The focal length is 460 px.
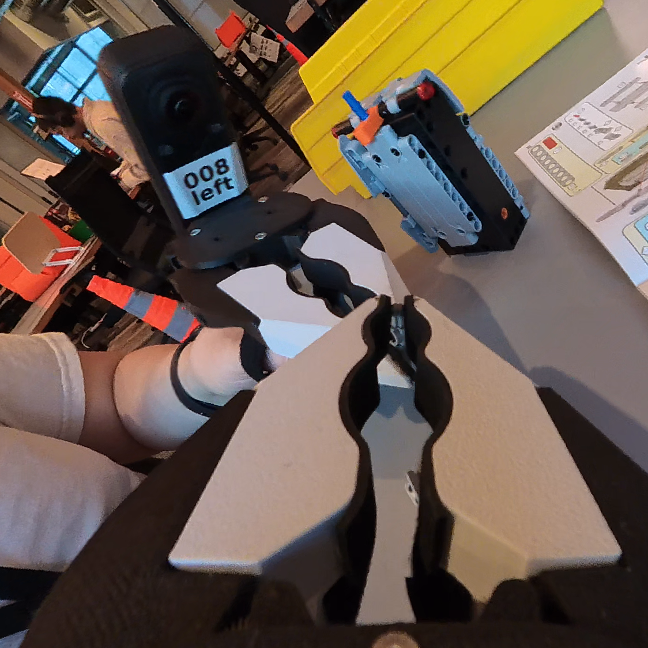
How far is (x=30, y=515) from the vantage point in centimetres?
29.9

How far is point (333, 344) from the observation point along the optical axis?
0.362 ft

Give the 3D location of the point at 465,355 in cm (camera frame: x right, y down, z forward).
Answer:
(3.3, 0.7, 10.0)

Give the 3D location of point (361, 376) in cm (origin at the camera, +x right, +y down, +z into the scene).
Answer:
(0.9, 1.2, 10.1)

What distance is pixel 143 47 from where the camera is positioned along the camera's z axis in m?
0.21

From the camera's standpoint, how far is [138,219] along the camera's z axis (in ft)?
8.78

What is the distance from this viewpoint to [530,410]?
3.28 inches

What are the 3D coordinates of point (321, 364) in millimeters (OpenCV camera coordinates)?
(1, 9, 104)

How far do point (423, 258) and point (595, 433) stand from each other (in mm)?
276

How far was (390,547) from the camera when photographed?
0.713 ft

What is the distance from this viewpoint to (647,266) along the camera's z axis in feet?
0.62

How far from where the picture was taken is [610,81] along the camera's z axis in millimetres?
297

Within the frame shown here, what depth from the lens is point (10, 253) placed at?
2.88 metres
